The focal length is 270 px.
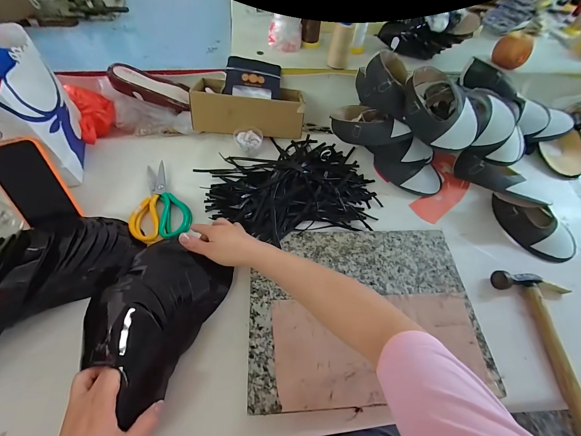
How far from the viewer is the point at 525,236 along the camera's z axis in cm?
54.8

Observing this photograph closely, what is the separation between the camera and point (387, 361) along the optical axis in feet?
0.91

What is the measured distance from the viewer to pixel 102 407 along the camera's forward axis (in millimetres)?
301

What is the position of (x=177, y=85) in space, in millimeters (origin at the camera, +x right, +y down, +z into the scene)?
(-292, -342, 693)

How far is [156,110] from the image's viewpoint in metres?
0.68

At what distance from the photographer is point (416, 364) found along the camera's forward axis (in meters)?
0.25

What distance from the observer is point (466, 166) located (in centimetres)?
59.0

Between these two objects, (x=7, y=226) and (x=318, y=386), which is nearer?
(x=318, y=386)

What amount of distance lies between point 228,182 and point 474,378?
0.49 m

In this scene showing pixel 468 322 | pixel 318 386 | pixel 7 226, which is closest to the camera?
pixel 318 386

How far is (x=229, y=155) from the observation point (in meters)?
0.62

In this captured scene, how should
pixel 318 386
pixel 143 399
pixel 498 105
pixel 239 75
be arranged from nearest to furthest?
1. pixel 143 399
2. pixel 318 386
3. pixel 498 105
4. pixel 239 75

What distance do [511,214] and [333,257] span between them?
393 mm

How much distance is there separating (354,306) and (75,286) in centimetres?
43.1

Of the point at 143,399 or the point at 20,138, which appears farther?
the point at 20,138

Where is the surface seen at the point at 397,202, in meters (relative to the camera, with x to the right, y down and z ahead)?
(0.234, -0.034, 0.586)

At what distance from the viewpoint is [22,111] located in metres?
0.42

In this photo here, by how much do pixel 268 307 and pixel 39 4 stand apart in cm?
109.1

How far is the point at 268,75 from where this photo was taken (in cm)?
67.8

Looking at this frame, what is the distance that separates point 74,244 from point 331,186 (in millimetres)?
463

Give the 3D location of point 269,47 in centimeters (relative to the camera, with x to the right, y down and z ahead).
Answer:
(-5.6, -46.1, 72.5)

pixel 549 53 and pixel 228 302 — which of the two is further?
pixel 549 53

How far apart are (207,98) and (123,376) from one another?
51.7cm
